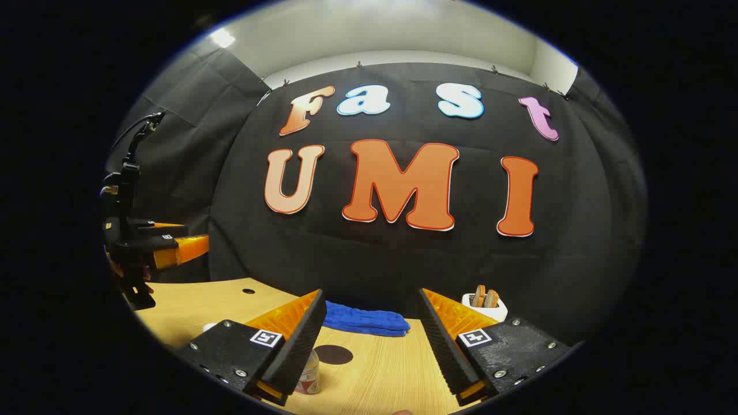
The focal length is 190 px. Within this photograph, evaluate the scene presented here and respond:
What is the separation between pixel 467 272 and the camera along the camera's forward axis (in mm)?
461

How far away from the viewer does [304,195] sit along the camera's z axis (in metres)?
0.615

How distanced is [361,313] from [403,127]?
0.718 metres

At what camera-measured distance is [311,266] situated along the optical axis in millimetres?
595

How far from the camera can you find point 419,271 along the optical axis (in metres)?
0.501

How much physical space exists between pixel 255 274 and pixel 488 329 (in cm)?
83.1

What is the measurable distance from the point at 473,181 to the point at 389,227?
302 mm

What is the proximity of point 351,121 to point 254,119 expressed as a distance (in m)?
0.714

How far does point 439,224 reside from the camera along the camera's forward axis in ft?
1.604

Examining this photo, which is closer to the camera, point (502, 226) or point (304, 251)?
point (502, 226)

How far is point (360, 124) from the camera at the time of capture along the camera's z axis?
63.4 cm

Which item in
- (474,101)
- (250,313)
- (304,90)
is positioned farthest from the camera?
(304,90)

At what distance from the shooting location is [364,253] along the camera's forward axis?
548 millimetres

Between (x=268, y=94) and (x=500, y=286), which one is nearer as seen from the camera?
(x=500, y=286)

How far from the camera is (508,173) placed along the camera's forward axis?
0.448m

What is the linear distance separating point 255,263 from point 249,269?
56 millimetres

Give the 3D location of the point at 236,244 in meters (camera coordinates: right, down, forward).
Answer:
(-0.602, 0.161, 0.665)

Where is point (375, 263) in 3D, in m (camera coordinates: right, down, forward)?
(0.014, 0.174, 0.537)

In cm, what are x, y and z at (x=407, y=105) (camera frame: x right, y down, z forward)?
(15.1, -48.9, 61.7)

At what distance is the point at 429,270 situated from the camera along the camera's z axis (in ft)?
1.618

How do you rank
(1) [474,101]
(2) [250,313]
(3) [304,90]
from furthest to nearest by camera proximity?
(3) [304,90]
(1) [474,101]
(2) [250,313]

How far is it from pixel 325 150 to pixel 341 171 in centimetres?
13.3

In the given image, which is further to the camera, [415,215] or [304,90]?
[304,90]
